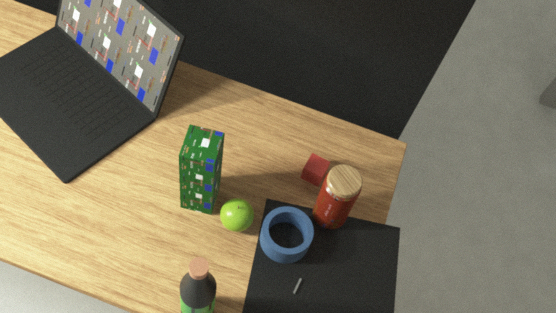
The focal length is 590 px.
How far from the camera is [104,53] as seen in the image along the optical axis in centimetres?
128.4

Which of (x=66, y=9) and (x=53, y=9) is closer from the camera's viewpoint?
(x=66, y=9)

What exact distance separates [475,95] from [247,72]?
133.7 cm

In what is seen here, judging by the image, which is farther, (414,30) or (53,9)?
(53,9)

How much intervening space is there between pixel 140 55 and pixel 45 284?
104.2 cm

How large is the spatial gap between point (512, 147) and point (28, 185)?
195.5 cm

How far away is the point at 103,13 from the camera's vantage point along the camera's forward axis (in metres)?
1.244

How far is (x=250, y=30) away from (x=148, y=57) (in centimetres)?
34.8

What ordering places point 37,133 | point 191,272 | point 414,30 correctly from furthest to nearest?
point 414,30
point 37,133
point 191,272

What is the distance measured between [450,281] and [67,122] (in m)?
1.463

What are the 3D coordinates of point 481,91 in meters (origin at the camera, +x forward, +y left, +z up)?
(2.575, -0.894, 0.285)

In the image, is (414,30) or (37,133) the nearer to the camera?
(37,133)

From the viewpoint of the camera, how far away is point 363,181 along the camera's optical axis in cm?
126.0

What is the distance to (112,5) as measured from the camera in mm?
1219

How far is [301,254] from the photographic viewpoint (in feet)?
3.677

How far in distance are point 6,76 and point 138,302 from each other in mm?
586

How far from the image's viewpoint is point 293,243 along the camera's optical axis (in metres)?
1.163

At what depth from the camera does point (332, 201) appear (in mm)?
1089

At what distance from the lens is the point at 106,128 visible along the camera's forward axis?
4.036 ft

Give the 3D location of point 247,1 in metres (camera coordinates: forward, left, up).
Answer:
(1.396, 0.073, 0.369)

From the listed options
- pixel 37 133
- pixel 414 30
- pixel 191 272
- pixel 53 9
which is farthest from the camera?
pixel 53 9

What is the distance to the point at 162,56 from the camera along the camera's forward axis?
118.3 cm

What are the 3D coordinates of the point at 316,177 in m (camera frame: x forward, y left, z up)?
(1.213, -0.079, -0.044)
